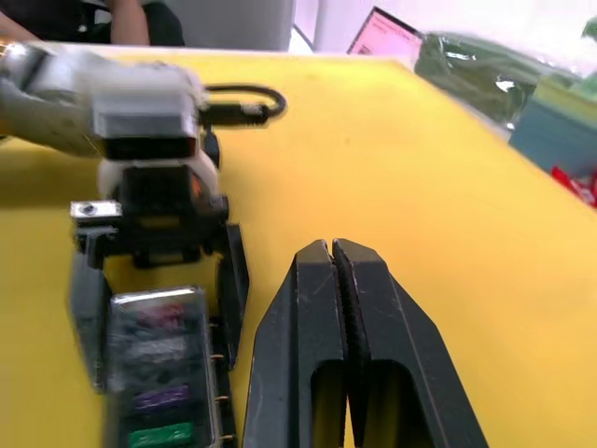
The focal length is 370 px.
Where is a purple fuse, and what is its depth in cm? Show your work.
Position in the image: (152, 400)
Edge pixels: (135, 404), (188, 392)
Apparent span = √((188 − 135)² + (404 − 392)²) = 54 px
Actual span ≈ 1.9 cm
Distance from the camera = focal length × actual span ÷ apparent span = 370 × 1.9 ÷ 54 = 13.0 cm
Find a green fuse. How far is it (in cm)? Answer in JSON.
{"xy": [174, 434], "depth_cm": 12.3}
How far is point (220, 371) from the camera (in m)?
0.147
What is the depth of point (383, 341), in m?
0.061
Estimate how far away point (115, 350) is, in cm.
13.6
